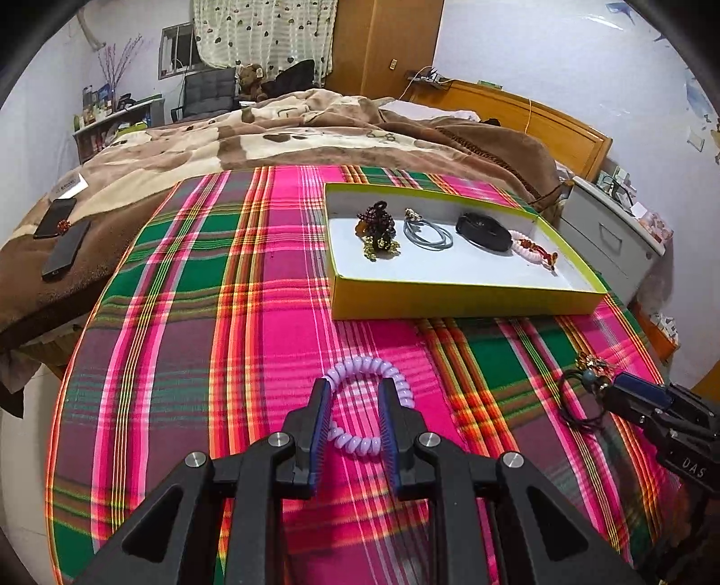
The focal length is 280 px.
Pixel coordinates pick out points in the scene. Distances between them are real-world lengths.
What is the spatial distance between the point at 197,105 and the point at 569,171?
8.300 ft

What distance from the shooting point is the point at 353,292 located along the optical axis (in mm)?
155

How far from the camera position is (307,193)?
0.301 meters

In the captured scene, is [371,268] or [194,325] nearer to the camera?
[194,325]

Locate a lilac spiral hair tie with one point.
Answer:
(360,365)

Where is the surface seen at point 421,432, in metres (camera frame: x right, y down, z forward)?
(0.021, 0.039, 0.084)

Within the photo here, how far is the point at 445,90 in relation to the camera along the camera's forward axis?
1.338 m

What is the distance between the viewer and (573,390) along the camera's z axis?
0.509 ft

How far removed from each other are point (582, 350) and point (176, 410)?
302mm

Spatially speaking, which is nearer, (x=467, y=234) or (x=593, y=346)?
(x=593, y=346)

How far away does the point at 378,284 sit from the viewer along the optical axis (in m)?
0.153

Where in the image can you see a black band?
(482,227)

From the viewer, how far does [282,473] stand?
0.221ft

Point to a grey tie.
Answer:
(428, 234)

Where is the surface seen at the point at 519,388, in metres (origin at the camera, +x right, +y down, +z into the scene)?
(0.106, 0.048, 0.154)

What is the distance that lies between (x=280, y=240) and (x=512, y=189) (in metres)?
0.768

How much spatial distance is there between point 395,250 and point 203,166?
538 millimetres

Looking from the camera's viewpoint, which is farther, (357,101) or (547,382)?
(357,101)

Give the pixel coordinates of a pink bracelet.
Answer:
(531, 250)

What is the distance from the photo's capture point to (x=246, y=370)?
140mm

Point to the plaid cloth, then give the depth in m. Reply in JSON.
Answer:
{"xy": [225, 293], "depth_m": 0.176}

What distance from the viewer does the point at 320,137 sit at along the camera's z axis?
68.2 centimetres
